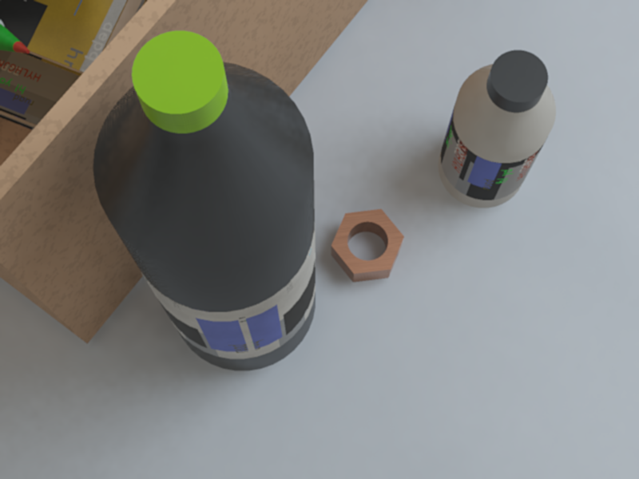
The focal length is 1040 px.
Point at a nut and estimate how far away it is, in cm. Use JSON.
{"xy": [376, 227], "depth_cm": 63.4}
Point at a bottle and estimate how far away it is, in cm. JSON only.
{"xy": [214, 199], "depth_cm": 37.7}
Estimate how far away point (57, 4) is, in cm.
57.1
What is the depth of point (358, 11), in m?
0.690
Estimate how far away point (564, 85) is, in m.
0.678
